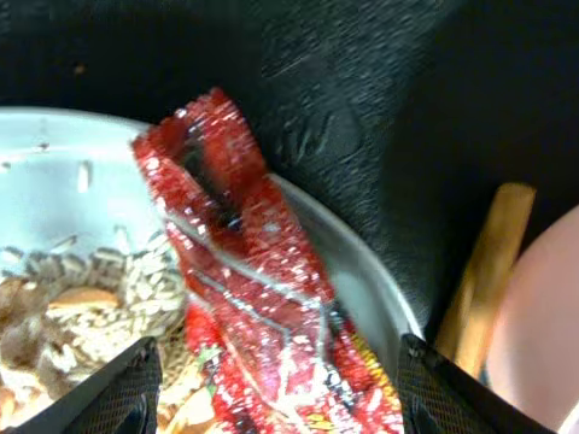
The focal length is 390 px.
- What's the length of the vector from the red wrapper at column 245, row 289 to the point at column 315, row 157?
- 3.8 cm
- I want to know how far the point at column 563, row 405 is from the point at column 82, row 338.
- 11.0 cm
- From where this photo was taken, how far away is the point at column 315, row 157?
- 10.0 cm
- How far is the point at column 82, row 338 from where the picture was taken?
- 10.1 cm
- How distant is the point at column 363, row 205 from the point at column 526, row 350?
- 5.0 cm
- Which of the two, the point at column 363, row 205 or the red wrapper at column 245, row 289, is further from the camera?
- The point at column 363, row 205
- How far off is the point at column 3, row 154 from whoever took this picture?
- 8.9 cm
